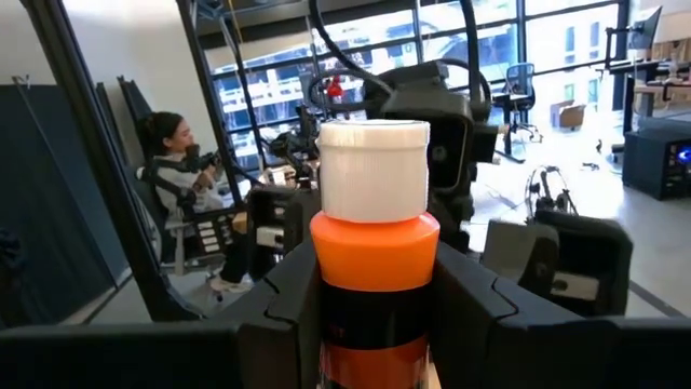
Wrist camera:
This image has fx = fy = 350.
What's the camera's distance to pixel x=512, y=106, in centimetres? About 471.5 centimetres.
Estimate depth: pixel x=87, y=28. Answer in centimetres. About 355.7 centimetres.
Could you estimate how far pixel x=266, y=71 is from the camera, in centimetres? About 476.2 centimetres.
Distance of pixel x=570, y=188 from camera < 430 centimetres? Yes.
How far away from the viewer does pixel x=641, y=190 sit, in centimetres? About 297.2 centimetres.
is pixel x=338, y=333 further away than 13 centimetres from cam No.
